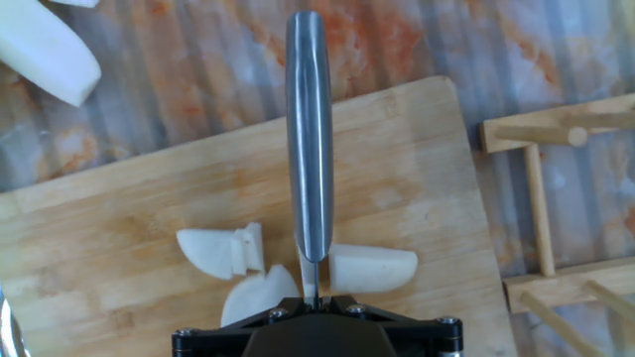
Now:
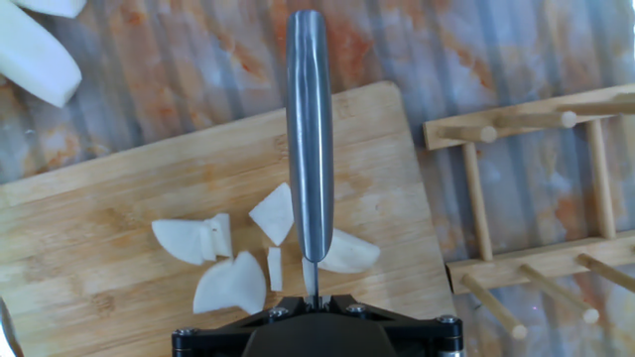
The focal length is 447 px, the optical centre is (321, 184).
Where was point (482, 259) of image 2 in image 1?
[543, 274]
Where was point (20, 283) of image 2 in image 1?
[32, 297]
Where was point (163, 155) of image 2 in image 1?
[189, 158]
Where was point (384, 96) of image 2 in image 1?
[437, 93]
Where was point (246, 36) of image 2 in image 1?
[281, 26]
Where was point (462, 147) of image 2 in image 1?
[524, 149]
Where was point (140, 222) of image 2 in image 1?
[163, 232]
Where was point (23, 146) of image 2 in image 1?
[36, 148]
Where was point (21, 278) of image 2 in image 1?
[33, 292]
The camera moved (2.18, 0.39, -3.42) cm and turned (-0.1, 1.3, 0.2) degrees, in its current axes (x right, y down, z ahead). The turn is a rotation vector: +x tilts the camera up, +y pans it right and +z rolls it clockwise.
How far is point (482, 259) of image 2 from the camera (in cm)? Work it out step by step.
Match in image 1: (543, 274)
Lens distortion: small
With the camera's turn undone = (543, 274) rotated by (0.1, -1.3, -0.2) degrees = (531, 271)
Parallax in x = 531 - 482 = 49 px
Pixels from centre = 531 - 321 = 210 px
Depth = (focal length · move right - pixels from centre · move ahead) / parallax = (447 · 2.18 - 210 · (-3.42)) / 49 = (974.46 - (-718.2)) / 49 = 1692.66 / 49 = 34.5 cm
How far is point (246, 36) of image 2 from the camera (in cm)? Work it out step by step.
Match in image 1: (281, 26)
Lens distortion: small
With the camera's turn undone = (281, 26) rotated by (0.1, -1.3, -0.2) degrees = (270, 25)
Parallax in x = 270 - 246 = 24 px
Pixels from centre = 270 - 321 = -51 px
Depth = (focal length · move right - pixels from centre · move ahead) / parallax = (447 · 2.18 - (-51) · (-3.42)) / 24 = (974.46 - 174.42) / 24 = 800.04 / 24 = 33.3 cm
